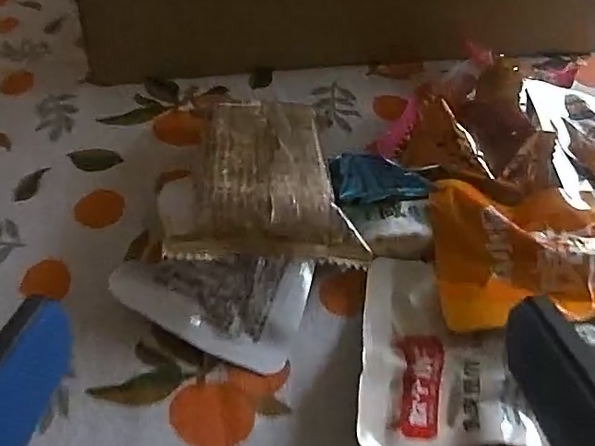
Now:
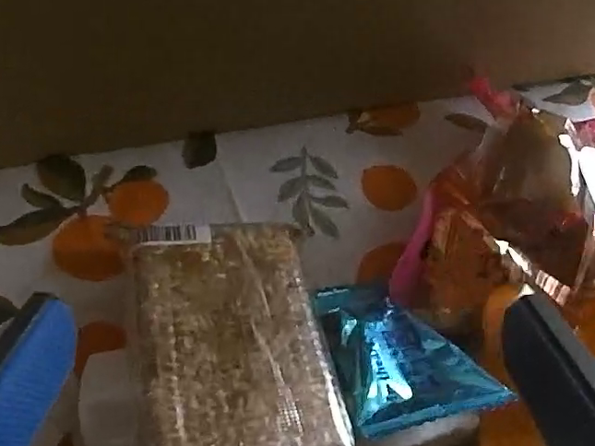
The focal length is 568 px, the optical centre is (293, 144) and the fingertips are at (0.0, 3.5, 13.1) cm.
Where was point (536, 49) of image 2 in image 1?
[520, 27]
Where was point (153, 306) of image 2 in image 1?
[218, 127]
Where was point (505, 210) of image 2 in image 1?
[469, 109]
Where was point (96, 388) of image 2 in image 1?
[169, 198]
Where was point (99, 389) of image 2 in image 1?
[170, 198]
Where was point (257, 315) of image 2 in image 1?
[284, 137]
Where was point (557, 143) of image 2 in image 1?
[513, 72]
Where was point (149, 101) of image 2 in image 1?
[228, 47]
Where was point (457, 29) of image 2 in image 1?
[456, 8]
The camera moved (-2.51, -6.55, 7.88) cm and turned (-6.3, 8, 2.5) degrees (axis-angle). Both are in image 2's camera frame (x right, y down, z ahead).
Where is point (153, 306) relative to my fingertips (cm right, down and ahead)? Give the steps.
In image 1: (218, 127)
Lens distortion: small
Without the rotation = (218, 127) rotated by (6.3, -8, -2.5) degrees = (132, 68)
Shift in y = 68 − 306 = -238 px
Pixels from centre = 68 − 144 = -76 px
Depth = (focal length × move down − pixels from centre × move ahead) ÷ shift = (568 × (-6.55) − (-76) × 7.88) ÷ (-238) = (-3720.4 − (-598.88)) ÷ (-238) = -3121.52 ÷ (-238) = 13.1 cm
Right of the camera ≈ -3.4 cm
Down from the camera ≈ 3.9 cm
From the fingertips = (right, down, depth) − fingertips = (-3.4, 3.9, 13.1) − (0.0, 3.5, 13.1) = (-3.4, 0.4, 0.0) cm
If I closed now, would that point be between the fingertips? maybe
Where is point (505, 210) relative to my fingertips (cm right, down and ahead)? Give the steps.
In image 1: (469, 109)
Lens distortion: significant, but it mostly cancels in the depth
Without the rotation = (469, 109) rotated by (6.3, -8, -2.5) degrees = (384, 42)
Shift in y = 42 − 210 = -168 px
Pixels from centre = 42 − 144 = -102 px
Depth = (focal length × move down − pixels from centre × move ahead) ÷ shift = (568 × (-6.55) − (-102) × 7.88) ÷ (-168) = (-3720.4 − (-803.76)) ÷ (-168) = -2916.64 ÷ (-168) = 17.4 cm
Right of the camera ≈ 6.9 cm
Down from the camera ≈ 2.1 cm
From the fingertips = (right, down, depth) − fingertips = (6.9, 2.1, 17.4) − (0.0, 3.5, 13.1) = (6.9, -1.4, 4.3) cm
If I closed now, would that point be between the fingertips? no
